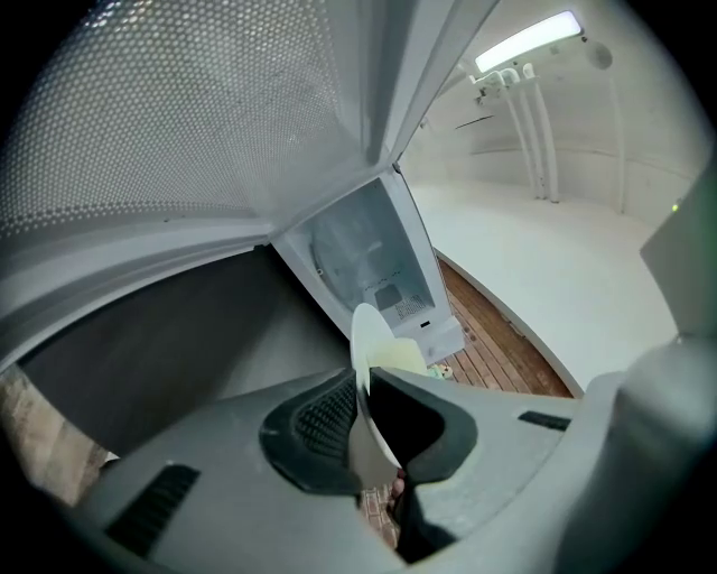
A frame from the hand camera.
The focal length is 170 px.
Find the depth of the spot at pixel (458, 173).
~267 centimeters
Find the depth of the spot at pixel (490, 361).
~71 centimeters
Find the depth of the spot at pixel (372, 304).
~49 centimeters
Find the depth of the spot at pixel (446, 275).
~134 centimeters
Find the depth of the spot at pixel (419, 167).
~383 centimeters
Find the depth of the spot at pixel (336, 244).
~54 centimeters
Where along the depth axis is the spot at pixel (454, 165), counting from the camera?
~265 centimeters
